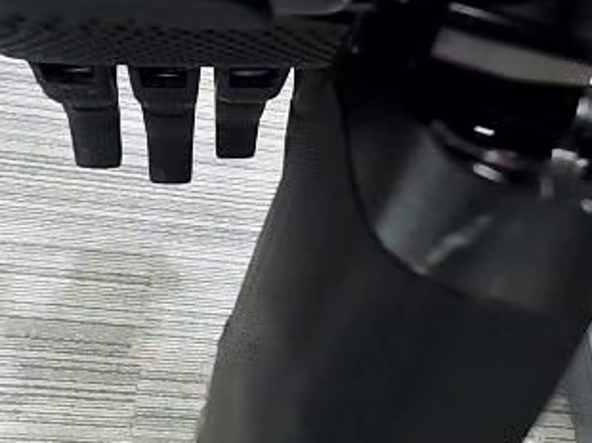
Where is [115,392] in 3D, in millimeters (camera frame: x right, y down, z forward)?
(-178, 168, 570)

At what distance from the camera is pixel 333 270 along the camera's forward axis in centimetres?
6.1

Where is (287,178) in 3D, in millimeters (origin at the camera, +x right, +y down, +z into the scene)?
(-1, -5, 69)

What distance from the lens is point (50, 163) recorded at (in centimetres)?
61.4

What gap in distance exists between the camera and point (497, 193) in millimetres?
56

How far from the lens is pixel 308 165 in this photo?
6.4 centimetres

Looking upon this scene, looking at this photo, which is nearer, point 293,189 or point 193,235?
point 293,189

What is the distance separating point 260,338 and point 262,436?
1.1cm

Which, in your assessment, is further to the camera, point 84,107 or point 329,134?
point 84,107

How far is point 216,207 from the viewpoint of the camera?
0.655 meters

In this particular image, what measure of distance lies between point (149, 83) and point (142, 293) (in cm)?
50.9

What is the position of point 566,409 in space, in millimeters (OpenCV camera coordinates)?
(295, 204, 702)

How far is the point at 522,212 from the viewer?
2.23 inches

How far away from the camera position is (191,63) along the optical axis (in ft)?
0.281

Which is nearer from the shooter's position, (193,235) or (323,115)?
(323,115)

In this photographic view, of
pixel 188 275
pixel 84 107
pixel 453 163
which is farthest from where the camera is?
pixel 188 275

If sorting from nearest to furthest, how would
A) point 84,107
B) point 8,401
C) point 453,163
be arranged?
point 453,163 → point 84,107 → point 8,401

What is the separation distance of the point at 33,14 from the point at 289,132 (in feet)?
0.114

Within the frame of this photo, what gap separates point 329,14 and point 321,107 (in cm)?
1.1

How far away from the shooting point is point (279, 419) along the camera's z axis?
6.8cm

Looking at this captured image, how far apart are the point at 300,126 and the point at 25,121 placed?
0.640 m

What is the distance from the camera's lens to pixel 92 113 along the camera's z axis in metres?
0.145
